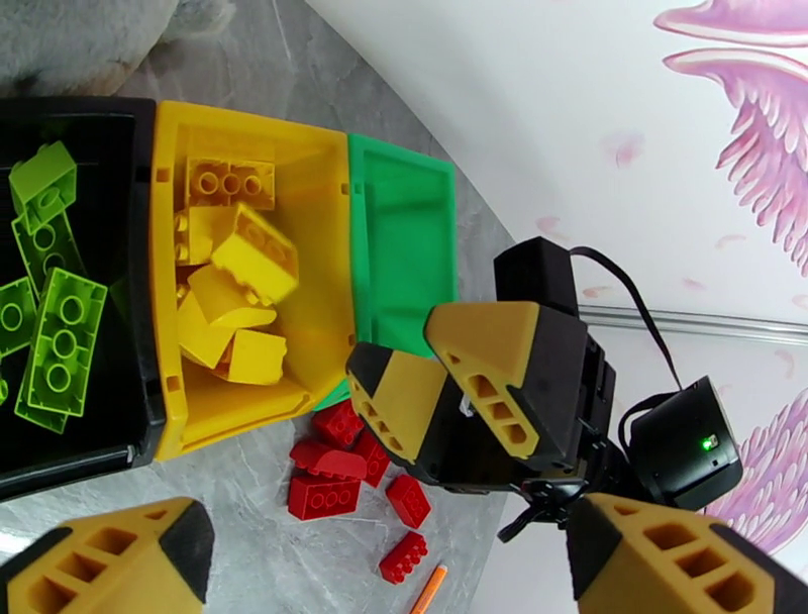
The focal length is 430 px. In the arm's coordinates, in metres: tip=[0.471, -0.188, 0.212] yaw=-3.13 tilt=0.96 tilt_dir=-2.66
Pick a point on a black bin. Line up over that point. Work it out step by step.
Black bin: pixel (70, 467)
Spot straight below the gripper: (176, 409)
Error right in the picture ≈ -0.053 m
Error up in the picture ≈ -0.032 m
Picture right, in the arm's axes = (cos(yaw), sin(yaw)) = (cos(-3.13), sin(-3.13)) = (-1.000, -0.012)
Picture up, in the arm's axes = (-sin(yaw), cos(yaw)) = (0.012, -1.000)
Move = error right × picture right + error up × picture up = -0.053 × (-1.000, -0.012) + (-0.032) × (0.012, -1.000) = (0.053, 0.033) m
Target = tip + move = (0.471, -0.188) + (0.053, 0.033) = (0.524, -0.155) m
Length of the move = √(0.053² + 0.033²) = 0.062 m
Already lined up (within 0.02 m)? 0.062 ≥ 0.02, so no
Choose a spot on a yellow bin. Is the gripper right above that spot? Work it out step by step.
Yellow bin: pixel (325, 203)
Spot straight below the gripper: (176, 409)
Error right in the picture ≈ 0.101 m
Error up in the picture ≈ 0.099 m
Picture right, in the arm's axes = (cos(yaw), sin(yaw)) = (cos(-3.13), sin(-3.13)) = (-1.000, -0.012)
Picture up, in the arm's axes = (-sin(yaw), cos(yaw)) = (0.012, -1.000)
Move = error right × picture right + error up × picture up = 0.101 × (-1.000, -0.012) + 0.099 × (0.012, -1.000) = (-0.100, -0.100) m
Target = tip + move = (0.471, -0.188) + (-0.100, -0.100) = (0.371, -0.288) m
Length of the move = √((-0.100)² + (-0.100)²) = 0.141 m
Lined up (within 0.02 m)? 0.141 ≥ 0.02, so no
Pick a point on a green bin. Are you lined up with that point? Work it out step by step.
Green bin: pixel (405, 241)
Spot straight below the gripper: (176, 409)
Error right in the picture ≈ 0.224 m
Error up in the picture ≈ 0.084 m
Picture right, in the arm's axes = (cos(yaw), sin(yaw)) = (cos(-3.13), sin(-3.13)) = (-1.000, -0.012)
Picture up, in the arm's axes = (-sin(yaw), cos(yaw)) = (0.012, -1.000)
Move = error right × picture right + error up × picture up = 0.224 × (-1.000, -0.012) + 0.084 × (0.012, -1.000) = (-0.223, -0.087) m
Target = tip + move = (0.471, -0.188) + (-0.223, -0.087) = (0.248, -0.275) m
Length of the move = √((-0.223)² + (-0.087)²) = 0.239 m
Lined up (within 0.02 m)? 0.239 ≥ 0.02, so no
